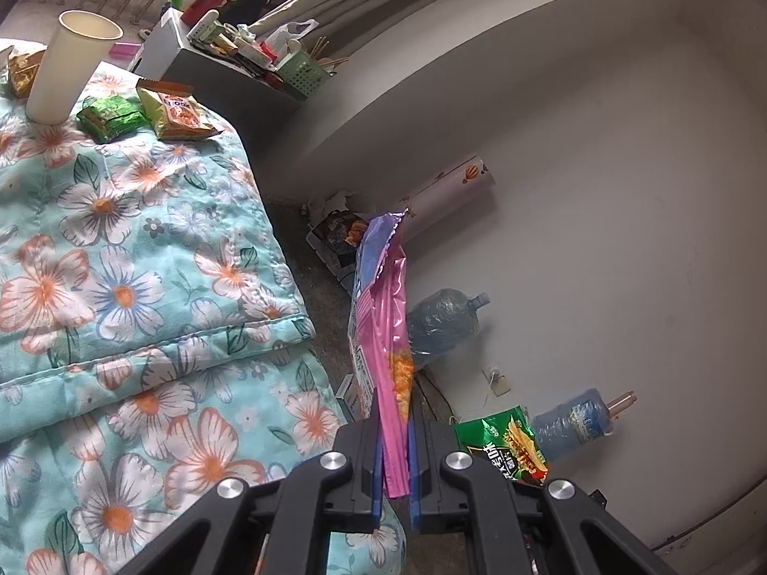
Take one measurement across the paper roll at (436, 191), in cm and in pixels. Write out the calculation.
Physical span ~ 16.9 cm
Endpoints: (429, 180), (449, 212)
Span in the image = sqrt((449 - 429)**2 + (212 - 180)**2) = 38 px
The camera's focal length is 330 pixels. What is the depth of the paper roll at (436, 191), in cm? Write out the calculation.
Distance = focal length * physical span / span in the image = 330 * 16.9 / 38 = 146.8 cm
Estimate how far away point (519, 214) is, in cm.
149.5
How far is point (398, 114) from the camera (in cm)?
118.6
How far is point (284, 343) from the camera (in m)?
0.27
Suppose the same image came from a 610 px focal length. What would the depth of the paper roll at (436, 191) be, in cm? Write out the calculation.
Distance = focal length * physical span / span in the image = 610 * 16.9 / 38 = 271.3 cm
